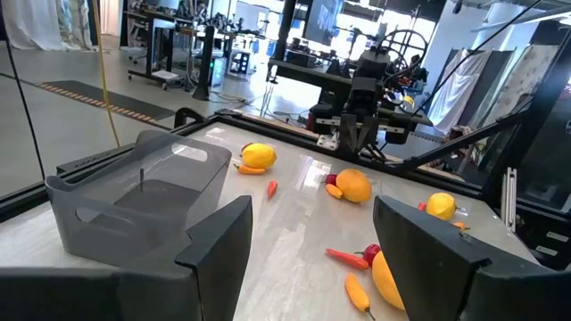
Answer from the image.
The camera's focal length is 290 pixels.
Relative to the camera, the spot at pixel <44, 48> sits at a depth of four hundred twenty-seven centimetres.
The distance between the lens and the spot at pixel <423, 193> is sixty-seven centimetres.
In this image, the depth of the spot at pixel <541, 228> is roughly seventy-one centimetres.
